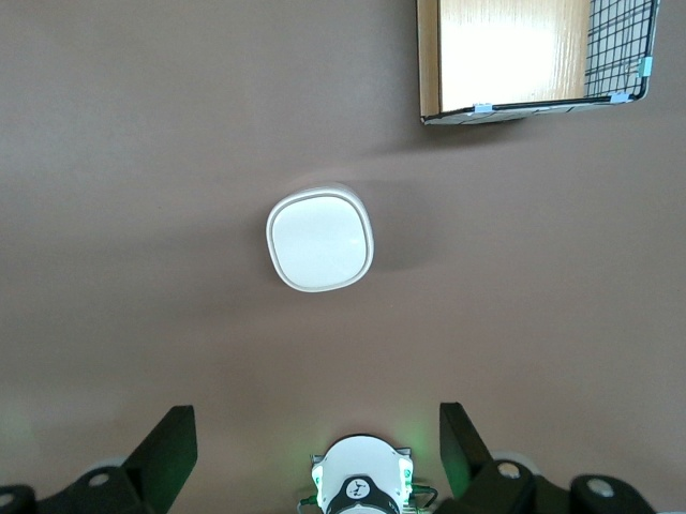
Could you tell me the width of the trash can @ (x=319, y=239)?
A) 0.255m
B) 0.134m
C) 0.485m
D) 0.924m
B
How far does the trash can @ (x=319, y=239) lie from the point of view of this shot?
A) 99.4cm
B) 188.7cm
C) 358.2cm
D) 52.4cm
D
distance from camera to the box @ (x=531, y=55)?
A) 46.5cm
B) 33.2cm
A
